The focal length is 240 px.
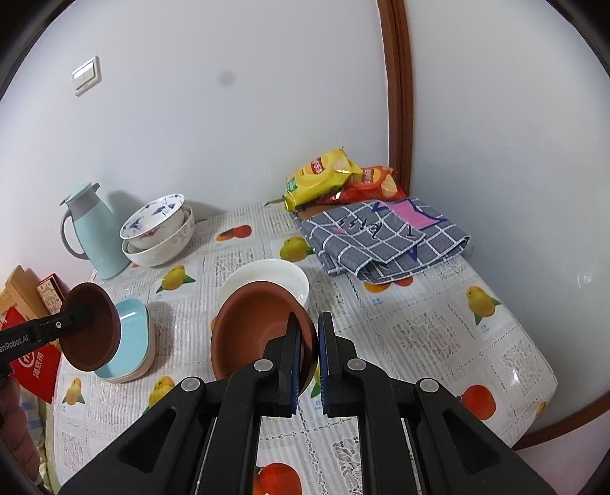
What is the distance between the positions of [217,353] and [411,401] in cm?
10.4

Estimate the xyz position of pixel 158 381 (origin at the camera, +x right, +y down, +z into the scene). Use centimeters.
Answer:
(-22.0, 17.7, 25.5)

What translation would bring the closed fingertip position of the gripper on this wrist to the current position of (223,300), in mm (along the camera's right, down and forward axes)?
(-118, 18, 170)

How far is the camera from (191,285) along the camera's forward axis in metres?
0.40

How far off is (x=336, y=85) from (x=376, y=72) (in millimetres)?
133

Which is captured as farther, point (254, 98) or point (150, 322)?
point (254, 98)

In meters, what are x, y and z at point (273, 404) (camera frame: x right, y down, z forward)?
(-0.012, 0.047, 0.065)

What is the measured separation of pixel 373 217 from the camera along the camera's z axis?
425 millimetres

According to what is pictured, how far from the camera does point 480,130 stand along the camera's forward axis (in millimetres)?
332

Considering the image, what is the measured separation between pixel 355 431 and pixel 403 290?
0.716ft

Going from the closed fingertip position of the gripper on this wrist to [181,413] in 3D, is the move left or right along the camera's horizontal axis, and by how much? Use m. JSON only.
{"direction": "left", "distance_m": 0.039}

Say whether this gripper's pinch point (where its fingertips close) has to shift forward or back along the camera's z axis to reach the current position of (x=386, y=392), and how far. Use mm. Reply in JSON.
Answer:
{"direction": "back", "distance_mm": 66}

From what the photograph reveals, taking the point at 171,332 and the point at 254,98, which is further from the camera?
the point at 254,98

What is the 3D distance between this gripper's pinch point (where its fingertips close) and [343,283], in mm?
244

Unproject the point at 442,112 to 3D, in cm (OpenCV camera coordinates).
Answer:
(31.9, -35.4, 41.6)

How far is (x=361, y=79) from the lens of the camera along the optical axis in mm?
481

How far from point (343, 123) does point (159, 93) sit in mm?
485

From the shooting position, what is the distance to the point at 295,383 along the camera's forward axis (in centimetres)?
7.4

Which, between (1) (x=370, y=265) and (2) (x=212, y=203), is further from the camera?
(2) (x=212, y=203)

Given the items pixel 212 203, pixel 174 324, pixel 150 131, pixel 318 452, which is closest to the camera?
pixel 318 452

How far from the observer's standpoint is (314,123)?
1.761ft

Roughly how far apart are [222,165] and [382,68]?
51.7 cm

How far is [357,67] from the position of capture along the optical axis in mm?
457

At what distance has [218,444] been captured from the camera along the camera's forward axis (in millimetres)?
42

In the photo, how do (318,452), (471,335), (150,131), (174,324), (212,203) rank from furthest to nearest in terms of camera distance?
1. (212,203)
2. (150,131)
3. (174,324)
4. (471,335)
5. (318,452)

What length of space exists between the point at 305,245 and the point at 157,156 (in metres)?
0.44

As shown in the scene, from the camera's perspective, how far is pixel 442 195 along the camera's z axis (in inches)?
21.01
